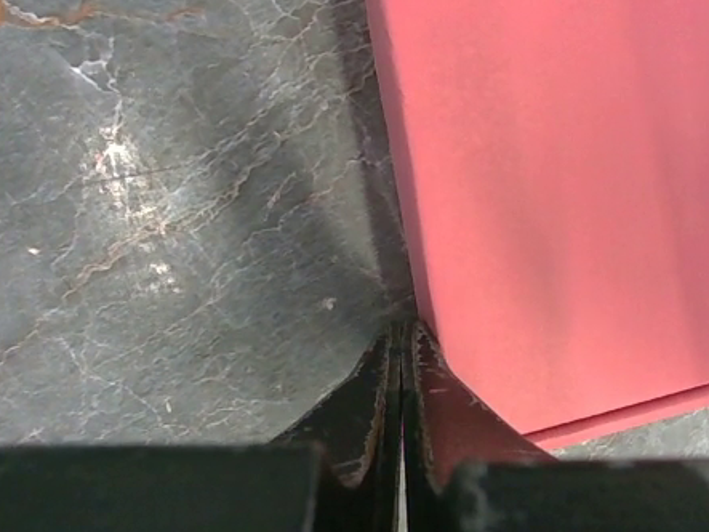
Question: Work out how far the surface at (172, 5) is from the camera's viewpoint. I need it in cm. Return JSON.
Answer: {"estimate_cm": 12.5}

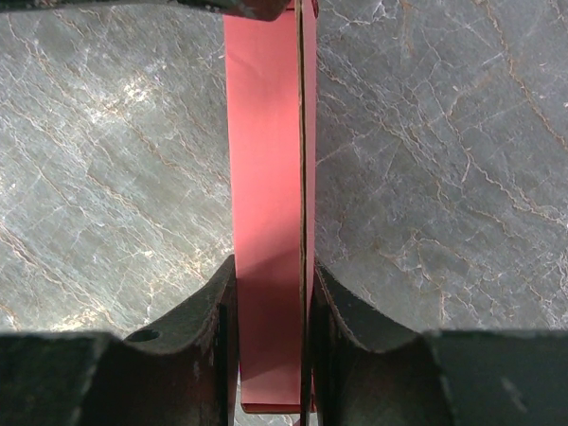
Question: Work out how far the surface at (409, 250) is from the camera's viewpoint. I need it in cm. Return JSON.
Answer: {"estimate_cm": 19.4}

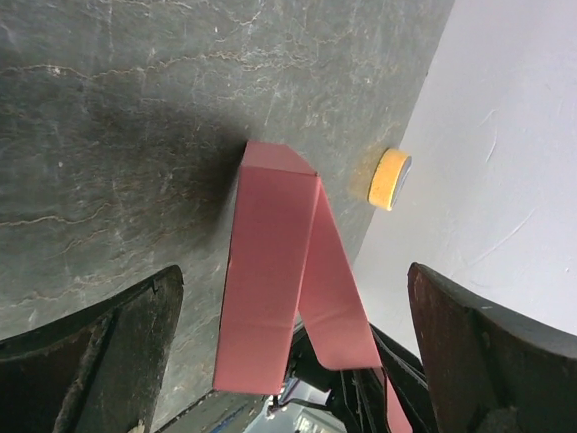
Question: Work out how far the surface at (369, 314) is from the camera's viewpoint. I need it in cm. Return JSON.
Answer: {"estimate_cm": 83.3}

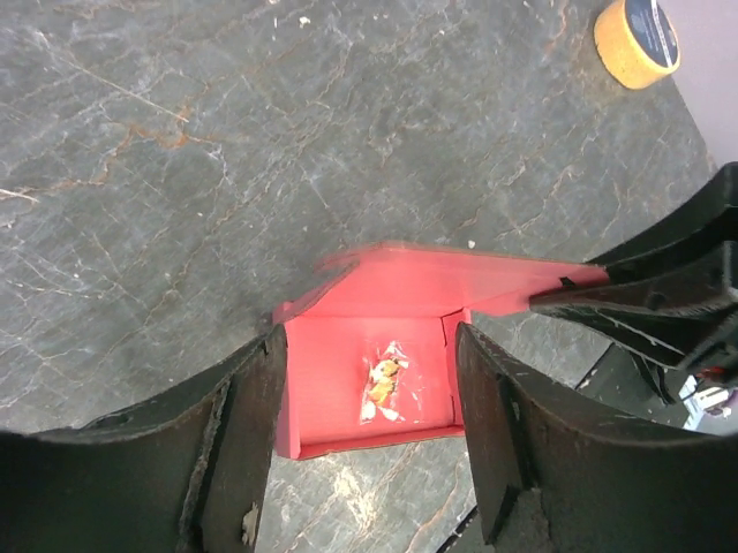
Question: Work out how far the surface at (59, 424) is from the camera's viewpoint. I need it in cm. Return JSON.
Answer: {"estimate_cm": 20.5}

